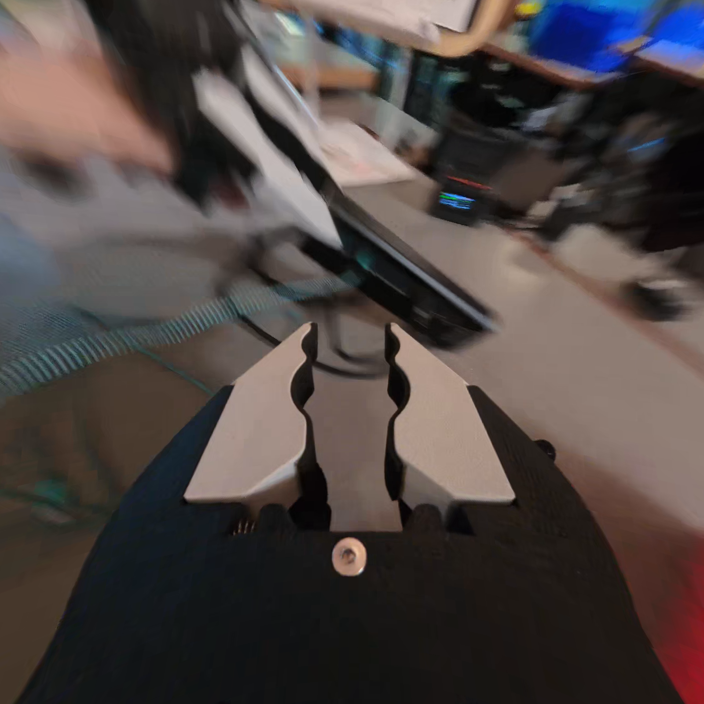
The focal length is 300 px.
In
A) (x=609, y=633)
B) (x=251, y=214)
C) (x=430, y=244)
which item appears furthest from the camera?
(x=430, y=244)

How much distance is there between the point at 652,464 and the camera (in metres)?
0.240

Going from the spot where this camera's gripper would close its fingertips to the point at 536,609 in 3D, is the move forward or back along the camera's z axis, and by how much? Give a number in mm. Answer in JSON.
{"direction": "back", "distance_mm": 109}

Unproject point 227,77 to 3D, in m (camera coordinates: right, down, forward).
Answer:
(-0.069, -0.152, 0.163)

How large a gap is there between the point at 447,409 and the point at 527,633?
0.050 meters

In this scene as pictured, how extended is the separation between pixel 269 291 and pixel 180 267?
0.302 ft

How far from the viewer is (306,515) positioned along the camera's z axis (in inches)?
7.23

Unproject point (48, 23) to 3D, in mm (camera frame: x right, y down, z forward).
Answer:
(-462, -500, 449)

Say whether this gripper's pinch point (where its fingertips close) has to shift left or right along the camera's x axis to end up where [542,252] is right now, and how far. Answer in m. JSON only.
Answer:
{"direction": "right", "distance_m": 0.269}

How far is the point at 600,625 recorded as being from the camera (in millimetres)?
46

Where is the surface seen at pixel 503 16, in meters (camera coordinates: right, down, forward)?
(1.013, -2.243, 1.974)

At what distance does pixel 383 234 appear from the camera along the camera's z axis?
209mm

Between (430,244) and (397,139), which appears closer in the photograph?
(430,244)

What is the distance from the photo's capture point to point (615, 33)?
1.181 meters

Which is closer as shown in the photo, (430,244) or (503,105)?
(430,244)

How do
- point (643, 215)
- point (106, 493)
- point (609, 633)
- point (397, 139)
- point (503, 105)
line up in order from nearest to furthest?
point (609, 633) < point (106, 493) < point (397, 139) < point (643, 215) < point (503, 105)

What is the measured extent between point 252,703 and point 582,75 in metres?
1.953

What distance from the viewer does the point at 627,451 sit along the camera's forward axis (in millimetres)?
243

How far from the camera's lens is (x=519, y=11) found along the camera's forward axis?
1.985 m

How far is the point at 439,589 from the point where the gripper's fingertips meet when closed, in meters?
0.119

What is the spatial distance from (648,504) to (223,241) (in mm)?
442

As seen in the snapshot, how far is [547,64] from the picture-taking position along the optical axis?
1.271 metres

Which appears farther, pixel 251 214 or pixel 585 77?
pixel 585 77

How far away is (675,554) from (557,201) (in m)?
0.414

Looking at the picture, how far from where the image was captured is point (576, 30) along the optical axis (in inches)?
48.06

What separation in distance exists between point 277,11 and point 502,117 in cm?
177.0

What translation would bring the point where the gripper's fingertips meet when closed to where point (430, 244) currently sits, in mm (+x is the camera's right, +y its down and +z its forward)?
(103, -127, 231)
